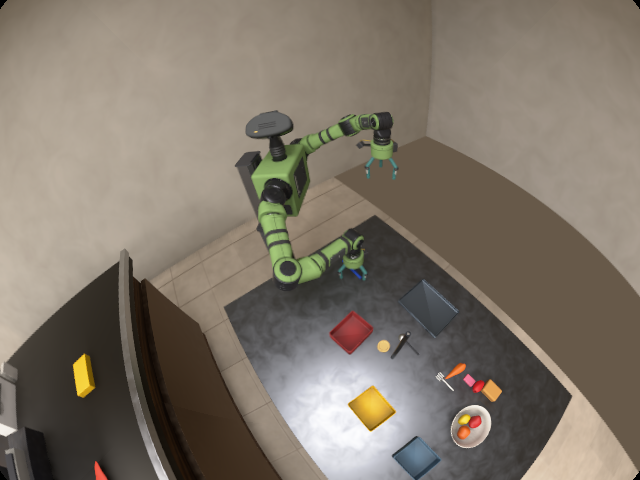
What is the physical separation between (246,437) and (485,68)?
439.8 cm

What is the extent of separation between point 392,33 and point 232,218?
9.745ft

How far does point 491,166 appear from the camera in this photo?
2809 millimetres

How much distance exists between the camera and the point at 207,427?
76.1 cm

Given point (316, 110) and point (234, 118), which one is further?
point (316, 110)

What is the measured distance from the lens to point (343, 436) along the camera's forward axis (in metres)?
0.600

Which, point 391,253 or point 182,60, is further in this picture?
point 182,60

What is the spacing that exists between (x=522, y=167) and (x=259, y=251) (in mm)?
3588

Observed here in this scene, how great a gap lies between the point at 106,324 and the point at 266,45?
7.554 feet

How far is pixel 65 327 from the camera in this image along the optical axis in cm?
72.0

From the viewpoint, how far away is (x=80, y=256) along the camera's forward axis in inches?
59.94

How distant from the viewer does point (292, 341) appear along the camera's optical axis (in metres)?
0.860

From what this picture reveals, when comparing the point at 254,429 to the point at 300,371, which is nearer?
the point at 300,371

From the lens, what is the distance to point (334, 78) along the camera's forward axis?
2.120 meters

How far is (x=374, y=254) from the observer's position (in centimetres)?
108.6

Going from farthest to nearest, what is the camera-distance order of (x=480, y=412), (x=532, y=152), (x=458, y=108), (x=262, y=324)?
(x=458, y=108), (x=532, y=152), (x=262, y=324), (x=480, y=412)

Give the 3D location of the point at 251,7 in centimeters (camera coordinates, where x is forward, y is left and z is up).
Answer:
(123.6, 56.7, 192.6)

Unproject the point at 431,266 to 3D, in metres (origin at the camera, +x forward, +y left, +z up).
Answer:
(0.997, -0.507, -0.121)

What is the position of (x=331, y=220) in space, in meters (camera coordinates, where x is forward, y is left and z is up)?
(2.483, -0.120, 0.204)

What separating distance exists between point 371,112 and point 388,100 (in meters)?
0.344

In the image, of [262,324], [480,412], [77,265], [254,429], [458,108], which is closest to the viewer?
[480,412]

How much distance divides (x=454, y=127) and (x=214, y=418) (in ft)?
14.158

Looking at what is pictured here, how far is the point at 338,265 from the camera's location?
1.071 m
